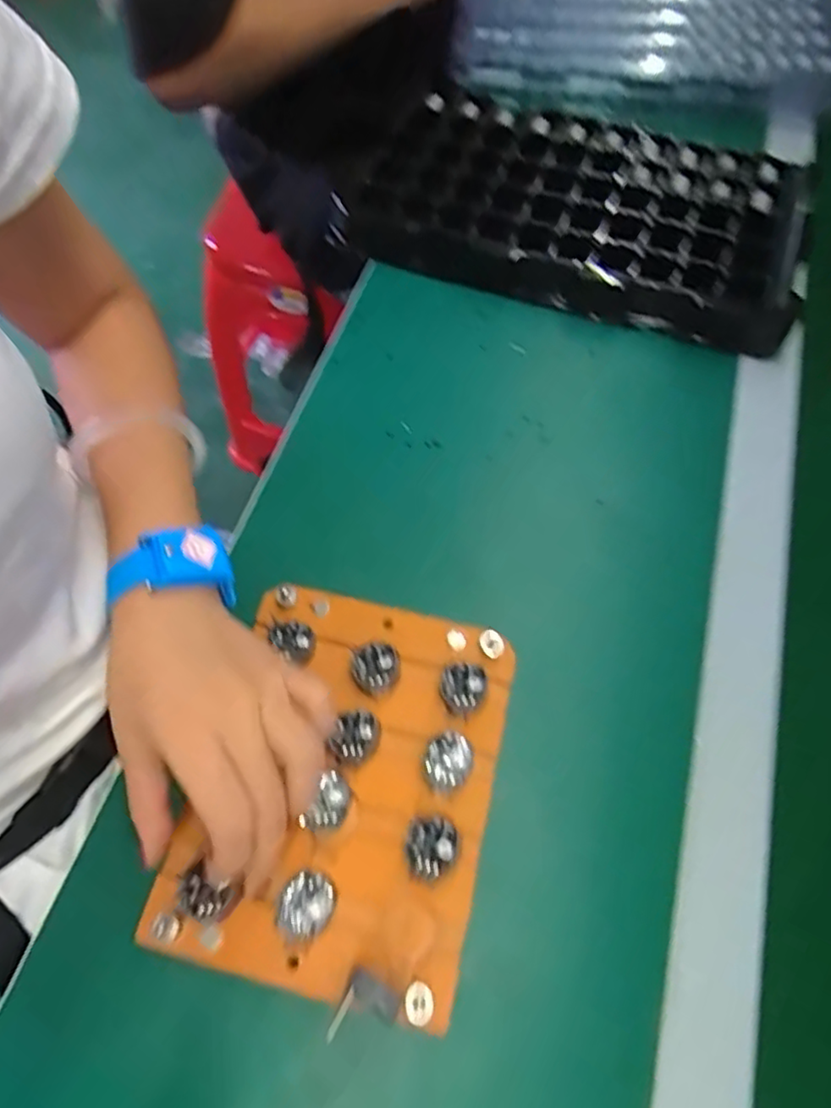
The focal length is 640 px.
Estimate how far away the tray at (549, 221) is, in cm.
53.6
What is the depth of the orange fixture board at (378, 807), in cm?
33.0
